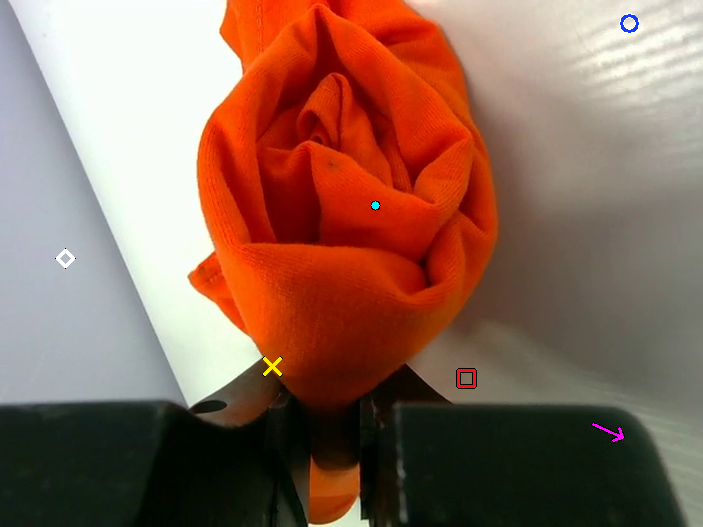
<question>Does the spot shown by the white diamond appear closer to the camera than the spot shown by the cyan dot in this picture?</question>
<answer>no</answer>
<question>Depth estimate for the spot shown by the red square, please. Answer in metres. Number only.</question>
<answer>0.168</answer>
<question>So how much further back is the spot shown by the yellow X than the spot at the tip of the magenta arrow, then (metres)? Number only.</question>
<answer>0.049</answer>
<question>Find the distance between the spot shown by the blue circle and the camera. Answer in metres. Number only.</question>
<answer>0.090</answer>
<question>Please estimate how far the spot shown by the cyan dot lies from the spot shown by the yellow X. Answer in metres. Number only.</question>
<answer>0.040</answer>
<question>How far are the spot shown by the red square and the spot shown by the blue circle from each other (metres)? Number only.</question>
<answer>0.123</answer>
